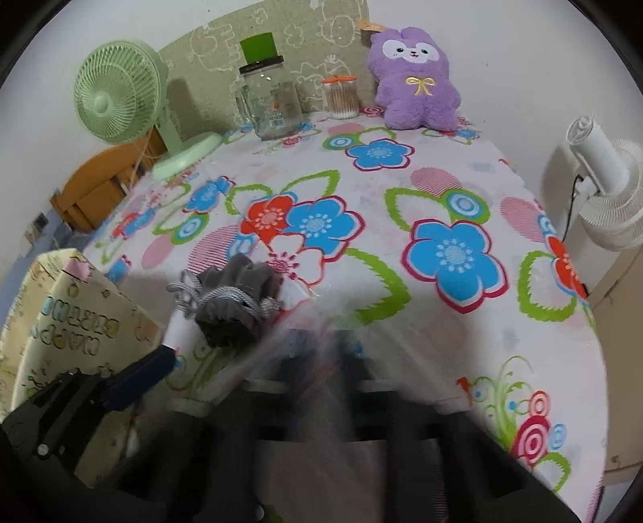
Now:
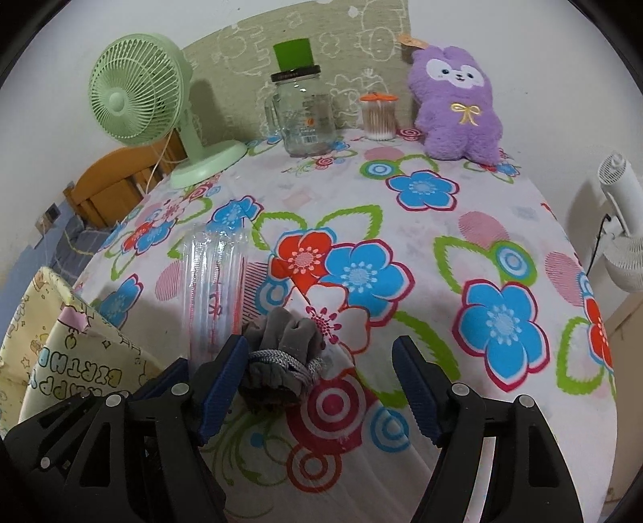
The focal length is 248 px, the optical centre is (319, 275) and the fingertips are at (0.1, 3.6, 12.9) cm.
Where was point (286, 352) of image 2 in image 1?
[241, 289]
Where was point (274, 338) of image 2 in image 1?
[232, 279]
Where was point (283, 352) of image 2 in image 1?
[238, 289]
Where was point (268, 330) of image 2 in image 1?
[226, 272]
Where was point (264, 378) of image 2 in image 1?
[219, 312]
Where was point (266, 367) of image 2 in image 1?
[222, 302]
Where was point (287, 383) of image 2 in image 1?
[239, 317]
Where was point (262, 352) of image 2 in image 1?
[219, 289]
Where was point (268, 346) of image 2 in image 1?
[224, 285]
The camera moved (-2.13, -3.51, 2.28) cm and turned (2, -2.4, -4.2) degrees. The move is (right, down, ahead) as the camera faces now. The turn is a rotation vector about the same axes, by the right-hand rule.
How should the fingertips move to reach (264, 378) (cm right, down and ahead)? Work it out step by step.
Same point in image 1: (219, 312)
Lens distortion: too large to triangulate
Estimated depth: about 11.7 cm
Right of the camera: about -2.8 cm
Down from the camera: about 5.3 cm
From the fingertips = (right, down, depth) - fingertips = (-2.8, 5.3, 11.7) - (0.1, 3.6, 12.9) = (-2.9, 1.7, -1.2) cm
Between the fingers? maybe
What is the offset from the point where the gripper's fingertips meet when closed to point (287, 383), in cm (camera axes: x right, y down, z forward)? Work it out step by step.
Same point in image 1: (239, 317)
Lens distortion: too large to triangulate
Estimated depth: about 11.7 cm
Right of the camera: about -1.6 cm
Down from the camera: about 5.5 cm
From the fingertips = (right, down, depth) - fingertips = (-1.6, 5.5, 11.7) - (0.1, 3.6, 12.9) = (-1.7, 1.9, -1.2) cm
Between the fingers? maybe
